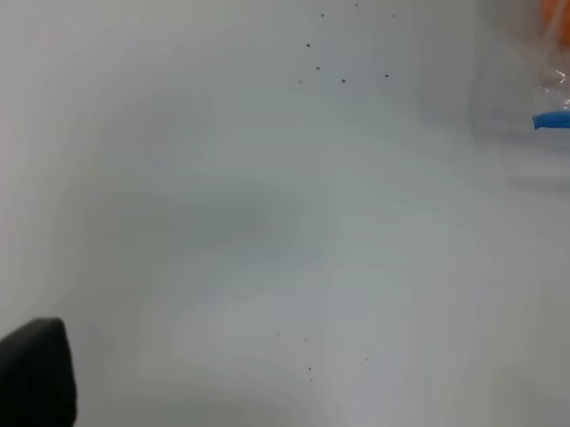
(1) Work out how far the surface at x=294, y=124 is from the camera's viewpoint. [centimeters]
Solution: 45.7 cm
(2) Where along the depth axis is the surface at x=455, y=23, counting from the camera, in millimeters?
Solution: 502 mm
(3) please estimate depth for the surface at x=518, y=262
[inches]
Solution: 15.5 in
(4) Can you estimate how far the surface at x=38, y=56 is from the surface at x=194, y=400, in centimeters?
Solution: 30.3 cm
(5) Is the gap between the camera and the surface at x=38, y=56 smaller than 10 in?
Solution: no
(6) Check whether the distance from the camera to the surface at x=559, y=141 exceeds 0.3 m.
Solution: yes
